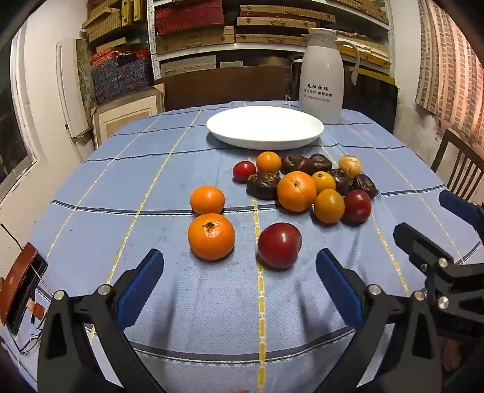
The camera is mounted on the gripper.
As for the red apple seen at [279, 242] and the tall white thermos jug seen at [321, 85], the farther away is the tall white thermos jug.
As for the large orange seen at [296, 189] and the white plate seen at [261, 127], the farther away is the white plate.
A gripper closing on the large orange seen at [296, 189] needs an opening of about 4.5 cm.
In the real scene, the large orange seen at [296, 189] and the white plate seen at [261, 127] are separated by 27.8 cm, point to point.
